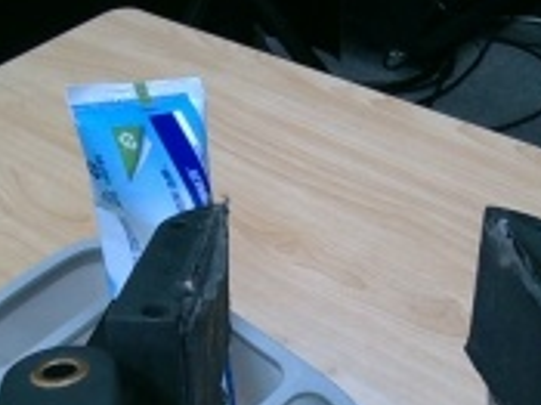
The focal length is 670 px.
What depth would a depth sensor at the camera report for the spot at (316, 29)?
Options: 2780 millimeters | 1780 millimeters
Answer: 1780 millimeters
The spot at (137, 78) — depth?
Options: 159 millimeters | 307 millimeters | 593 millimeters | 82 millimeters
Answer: 593 millimeters
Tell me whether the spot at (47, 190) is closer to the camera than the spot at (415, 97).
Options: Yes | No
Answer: Yes
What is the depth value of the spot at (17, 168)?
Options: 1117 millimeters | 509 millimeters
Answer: 509 millimeters
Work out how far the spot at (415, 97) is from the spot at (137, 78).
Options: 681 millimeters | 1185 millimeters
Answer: 1185 millimeters
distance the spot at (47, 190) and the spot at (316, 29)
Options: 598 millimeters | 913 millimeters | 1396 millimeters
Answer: 1396 millimeters
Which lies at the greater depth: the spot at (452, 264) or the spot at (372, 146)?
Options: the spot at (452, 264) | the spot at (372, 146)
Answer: the spot at (372, 146)
